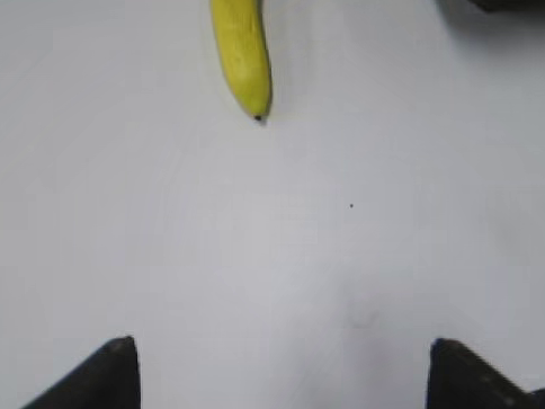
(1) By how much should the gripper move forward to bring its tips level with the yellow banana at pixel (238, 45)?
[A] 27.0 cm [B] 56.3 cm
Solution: [A]
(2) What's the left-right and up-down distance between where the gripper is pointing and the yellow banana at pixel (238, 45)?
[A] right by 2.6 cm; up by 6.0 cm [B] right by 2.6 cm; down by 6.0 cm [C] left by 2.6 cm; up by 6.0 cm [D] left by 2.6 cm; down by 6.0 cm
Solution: [C]
